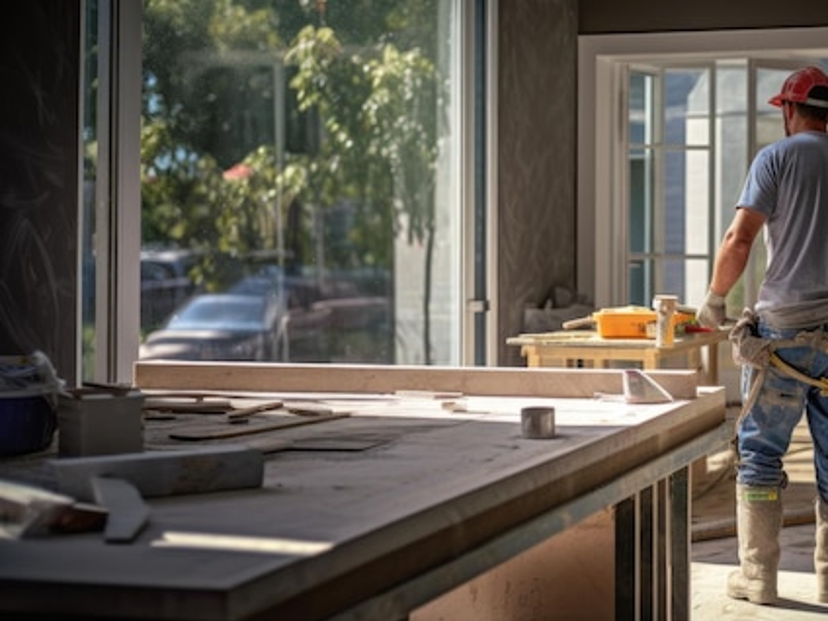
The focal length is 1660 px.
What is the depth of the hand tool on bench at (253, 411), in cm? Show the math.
Opposite edges: (225, 418), (283, 405)
Actual span ≈ 13.5 cm
Span in pixels = √((283 - 225)² + (418 - 405)²) = 59 px
Depth = focal length × actual span / span in pixels = 1660 × 13.5 / 59 = 379.8 cm
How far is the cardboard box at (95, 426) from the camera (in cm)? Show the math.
Opposite edges: (57, 421), (144, 421)
Actual span ≈ 14.9 cm
Span in pixels = 144 - 57 = 87 px
Depth = focal length × actual span / span in pixels = 1660 × 14.9 / 87 = 284.3 cm
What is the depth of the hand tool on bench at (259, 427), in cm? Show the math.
Opposite edges: (169, 438), (348, 416)
Actual span ≈ 36.5 cm
Span in pixels = √((348 - 169)² + (438 - 416)²) = 180 px
Depth = focal length × actual span / span in pixels = 1660 × 36.5 / 180 = 336.6 cm
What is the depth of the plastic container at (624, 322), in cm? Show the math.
Opposite edges: (592, 317), (656, 316)
Actual span ≈ 27.9 cm
Span in pixels = √((656 - 592)² + (317 - 316)²) = 64 px
Depth = focal length × actual span / span in pixels = 1660 × 27.9 / 64 = 723.7 cm
